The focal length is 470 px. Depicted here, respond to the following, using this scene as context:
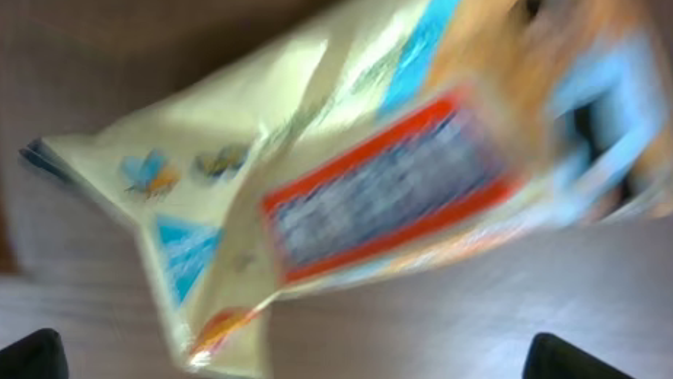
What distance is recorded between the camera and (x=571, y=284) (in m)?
0.23

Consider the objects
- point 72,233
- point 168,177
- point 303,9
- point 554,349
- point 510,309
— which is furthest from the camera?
point 510,309

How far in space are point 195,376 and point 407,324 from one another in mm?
113

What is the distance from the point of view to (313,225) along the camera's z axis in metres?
0.17

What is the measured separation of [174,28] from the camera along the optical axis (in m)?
0.19

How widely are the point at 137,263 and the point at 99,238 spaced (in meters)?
0.02

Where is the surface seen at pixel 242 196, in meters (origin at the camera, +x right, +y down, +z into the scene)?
(-0.035, 0.002, 0.172)

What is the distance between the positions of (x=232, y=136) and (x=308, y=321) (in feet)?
0.36

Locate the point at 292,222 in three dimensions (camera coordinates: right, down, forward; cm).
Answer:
(-1.7, 1.2, 17.3)

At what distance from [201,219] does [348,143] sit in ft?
0.19

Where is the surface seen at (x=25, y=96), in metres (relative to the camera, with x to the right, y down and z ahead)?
(-0.136, -0.040, 0.193)

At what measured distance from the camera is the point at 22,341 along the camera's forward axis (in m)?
0.08

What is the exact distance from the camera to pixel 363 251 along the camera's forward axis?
0.17 m

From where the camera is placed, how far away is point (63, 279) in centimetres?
22.1

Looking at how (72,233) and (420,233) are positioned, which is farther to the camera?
(72,233)

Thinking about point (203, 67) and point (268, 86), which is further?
point (203, 67)

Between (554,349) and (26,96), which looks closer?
(554,349)

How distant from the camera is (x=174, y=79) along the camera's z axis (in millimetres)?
194

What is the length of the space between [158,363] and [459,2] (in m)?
0.22

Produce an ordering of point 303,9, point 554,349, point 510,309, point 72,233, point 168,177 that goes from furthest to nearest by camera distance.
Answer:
point 510,309 → point 72,233 → point 303,9 → point 168,177 → point 554,349

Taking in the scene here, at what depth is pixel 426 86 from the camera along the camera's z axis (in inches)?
6.48

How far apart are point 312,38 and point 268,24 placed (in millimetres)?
32

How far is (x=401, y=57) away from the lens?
0.536ft
